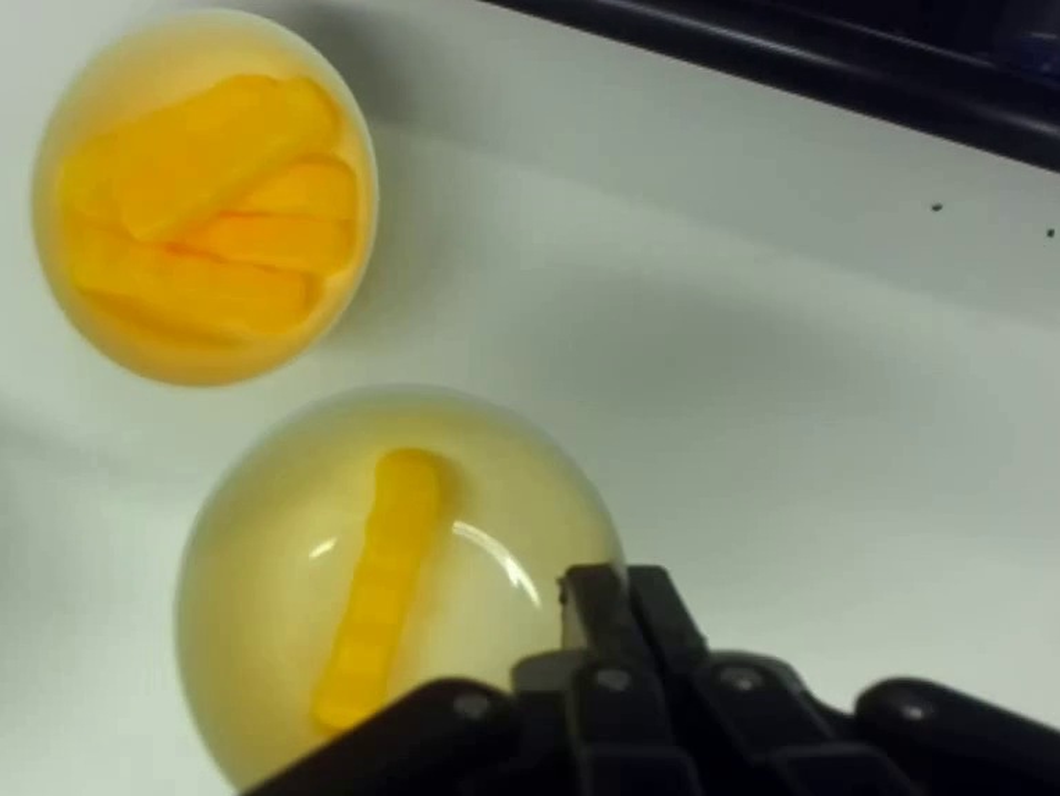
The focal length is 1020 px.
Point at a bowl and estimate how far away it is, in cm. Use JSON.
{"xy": [201, 46], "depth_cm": 23.2}
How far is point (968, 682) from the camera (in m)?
0.24
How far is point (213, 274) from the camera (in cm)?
23.9
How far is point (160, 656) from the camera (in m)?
0.28
